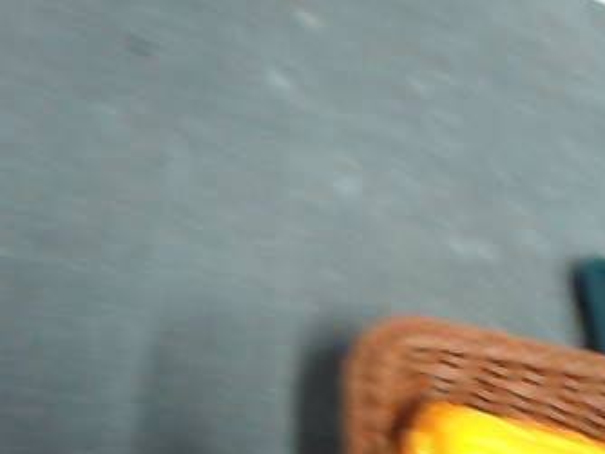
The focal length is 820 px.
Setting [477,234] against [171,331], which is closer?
[171,331]

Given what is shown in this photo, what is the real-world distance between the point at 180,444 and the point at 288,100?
229 millimetres

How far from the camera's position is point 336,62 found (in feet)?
1.719

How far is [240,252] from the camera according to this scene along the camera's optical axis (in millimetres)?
392

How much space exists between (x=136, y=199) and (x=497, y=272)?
19.7 cm

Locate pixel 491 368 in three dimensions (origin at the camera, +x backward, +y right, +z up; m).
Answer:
(-0.323, 0.076, -0.057)

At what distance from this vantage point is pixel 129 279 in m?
0.360

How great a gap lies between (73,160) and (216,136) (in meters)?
0.076

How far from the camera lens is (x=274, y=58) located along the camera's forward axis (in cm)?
50.1

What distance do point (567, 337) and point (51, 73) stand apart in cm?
29.7

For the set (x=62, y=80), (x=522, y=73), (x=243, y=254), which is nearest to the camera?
(x=243, y=254)

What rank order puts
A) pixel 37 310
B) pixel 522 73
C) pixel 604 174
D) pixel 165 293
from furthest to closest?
1. pixel 522 73
2. pixel 604 174
3. pixel 165 293
4. pixel 37 310

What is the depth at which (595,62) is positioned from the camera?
674 millimetres

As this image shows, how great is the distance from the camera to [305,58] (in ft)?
1.687

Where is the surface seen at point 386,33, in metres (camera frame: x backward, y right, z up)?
(-0.572, 0.058, 0.132)

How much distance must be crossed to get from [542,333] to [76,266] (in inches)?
9.38

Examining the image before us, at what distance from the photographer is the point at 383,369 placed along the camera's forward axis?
0.942 ft

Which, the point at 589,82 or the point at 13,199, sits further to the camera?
the point at 589,82

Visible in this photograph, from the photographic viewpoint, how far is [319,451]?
13.20 inches

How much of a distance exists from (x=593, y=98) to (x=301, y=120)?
0.921 ft

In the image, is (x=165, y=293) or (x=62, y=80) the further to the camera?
(x=62, y=80)

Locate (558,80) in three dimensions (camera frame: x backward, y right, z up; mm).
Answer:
(-630, 199, 115)

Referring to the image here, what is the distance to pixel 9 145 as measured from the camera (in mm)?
384
